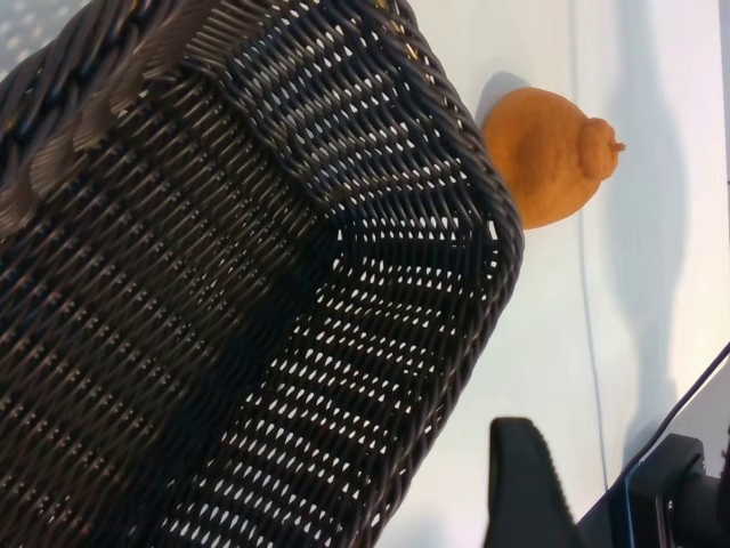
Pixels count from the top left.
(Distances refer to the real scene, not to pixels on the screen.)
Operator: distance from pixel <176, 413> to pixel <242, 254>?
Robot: 86 millimetres.
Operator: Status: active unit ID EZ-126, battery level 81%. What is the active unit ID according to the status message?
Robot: The active unit ID is EZ-126.
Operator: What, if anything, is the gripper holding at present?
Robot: Nothing visible.
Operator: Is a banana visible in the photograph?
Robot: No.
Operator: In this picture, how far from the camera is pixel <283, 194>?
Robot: 318 millimetres.
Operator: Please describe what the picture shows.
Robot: The picture shows a dark woven basket on a pale surface beside an orange citrus fruit with a knobbed top, with black gripper parts and a cable at the lower right.
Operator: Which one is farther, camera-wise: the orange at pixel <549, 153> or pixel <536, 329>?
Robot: Pixel <536, 329>.
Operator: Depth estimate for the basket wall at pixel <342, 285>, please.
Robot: 336 millimetres.
